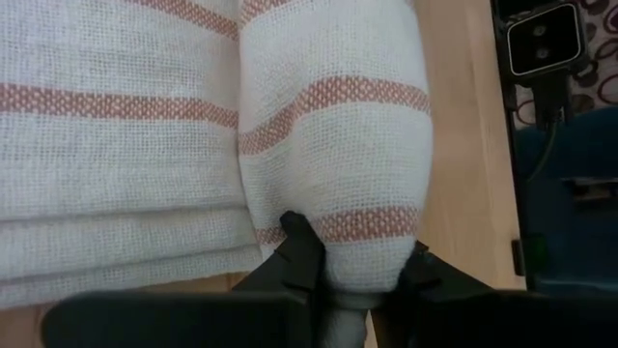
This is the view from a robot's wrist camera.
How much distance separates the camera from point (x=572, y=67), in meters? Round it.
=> 0.23
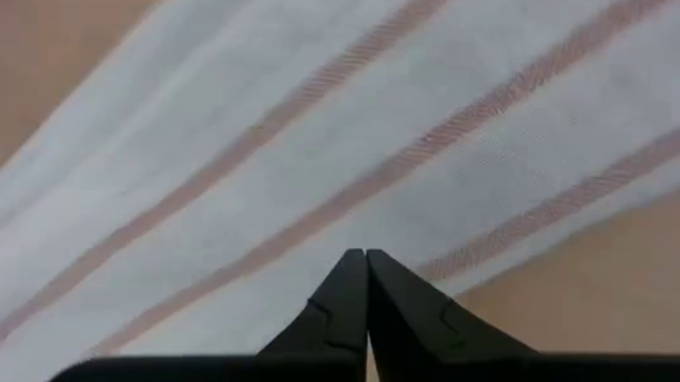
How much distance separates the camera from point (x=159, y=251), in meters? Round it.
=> 0.15
